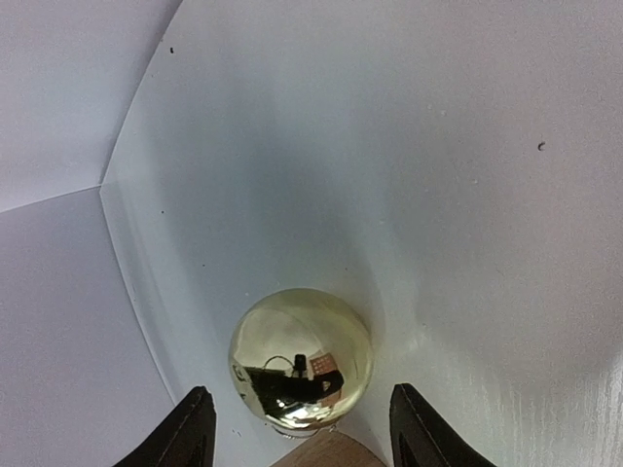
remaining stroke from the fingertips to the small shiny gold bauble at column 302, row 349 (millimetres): 18
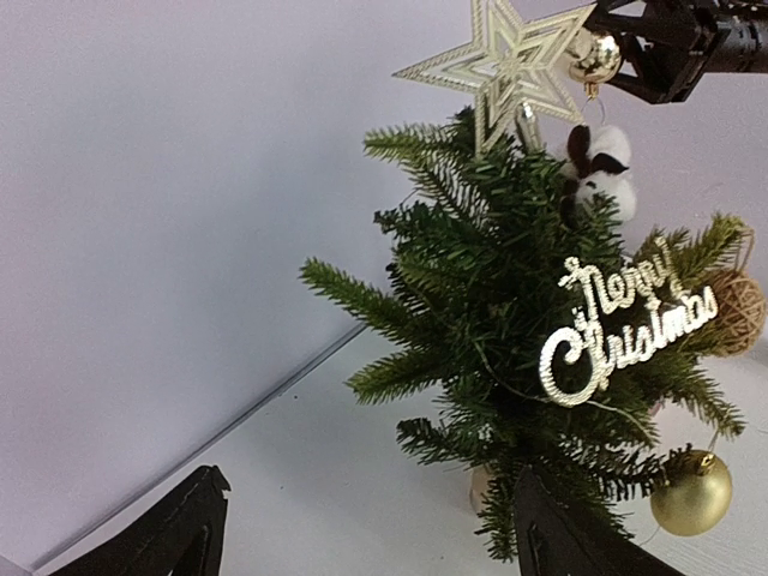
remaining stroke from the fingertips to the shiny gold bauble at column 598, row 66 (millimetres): 230
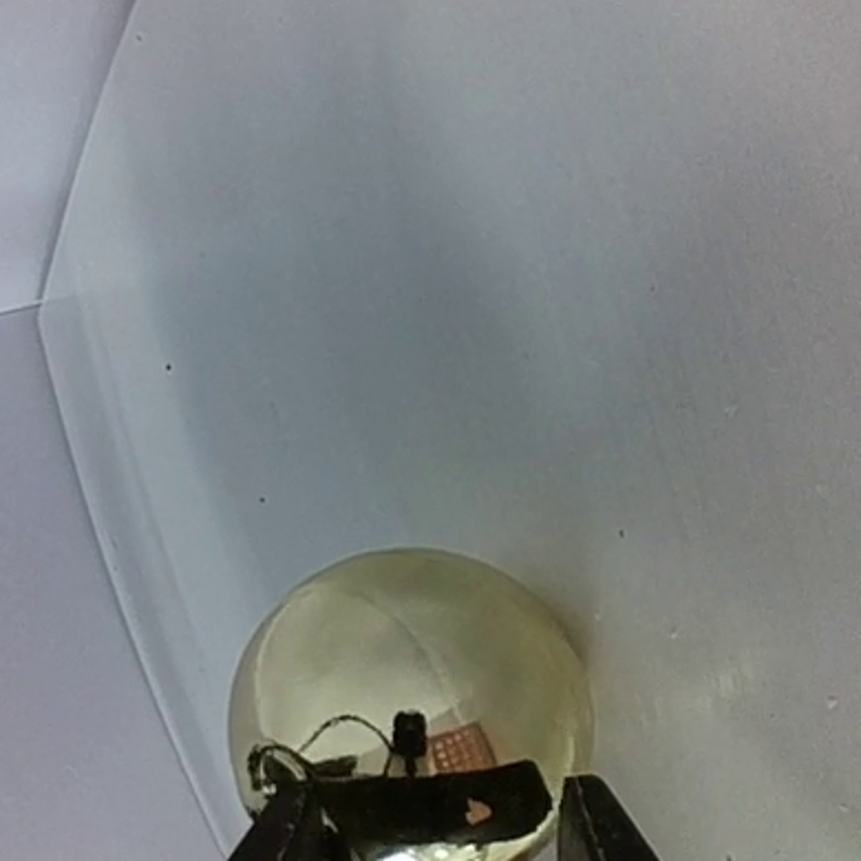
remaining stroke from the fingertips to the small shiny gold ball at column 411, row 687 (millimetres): 12
